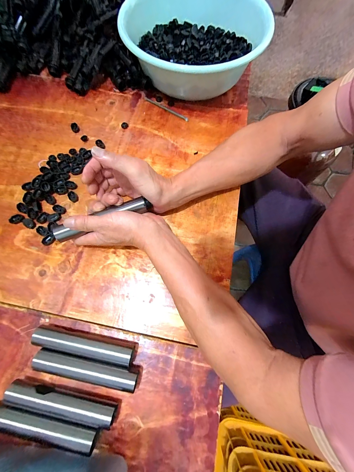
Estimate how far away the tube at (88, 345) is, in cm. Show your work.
Opposite edges: (33, 333), (132, 359)
Physical size ≈ 14.6 cm
Size in the image = √((132 − 33)² + (359 − 333)²) = 102 px
Focal length ≈ 190 px
Depth = focal length × physical size / size in the image = 190 × 14.6 / 102 = 27.2 cm
